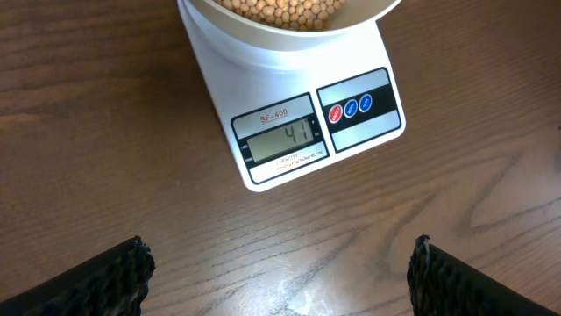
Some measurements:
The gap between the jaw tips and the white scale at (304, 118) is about 15 cm.
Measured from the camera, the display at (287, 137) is 23 cm away.
